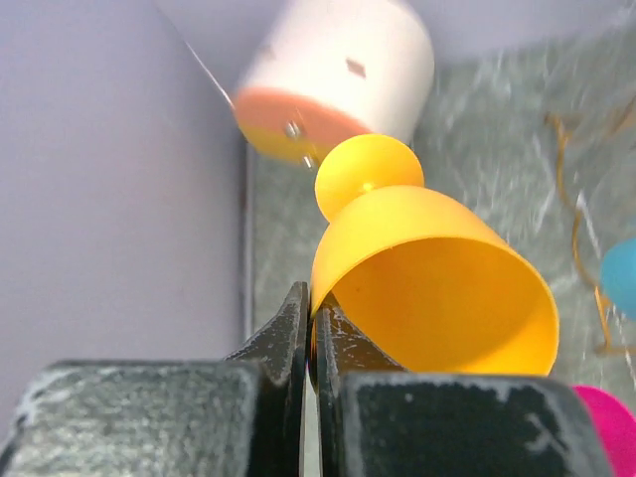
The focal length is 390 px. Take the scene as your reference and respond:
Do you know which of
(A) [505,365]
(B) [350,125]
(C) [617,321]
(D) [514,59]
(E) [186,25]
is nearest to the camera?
(A) [505,365]

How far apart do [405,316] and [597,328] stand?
455mm

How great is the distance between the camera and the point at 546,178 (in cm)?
57.0

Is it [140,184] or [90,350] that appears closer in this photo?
[90,350]

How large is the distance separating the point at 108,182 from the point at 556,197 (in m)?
0.586

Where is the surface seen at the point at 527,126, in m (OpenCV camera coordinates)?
(0.328, -0.178, 0.602)

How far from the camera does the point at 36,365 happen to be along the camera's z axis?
0.310 m

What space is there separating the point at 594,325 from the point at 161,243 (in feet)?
1.848

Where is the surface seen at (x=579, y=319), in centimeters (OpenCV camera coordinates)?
(34.6, 10.3, 50.7)

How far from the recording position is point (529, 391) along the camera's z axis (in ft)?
0.122

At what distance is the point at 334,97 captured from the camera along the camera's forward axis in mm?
415

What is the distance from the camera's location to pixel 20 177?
0.317m

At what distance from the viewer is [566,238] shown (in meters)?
0.539

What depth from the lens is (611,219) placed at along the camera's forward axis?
0.532m

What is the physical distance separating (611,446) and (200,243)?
52.5 centimetres

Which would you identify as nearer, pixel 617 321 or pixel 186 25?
pixel 617 321

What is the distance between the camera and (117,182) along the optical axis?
0.423 meters

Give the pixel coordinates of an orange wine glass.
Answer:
[427,279]
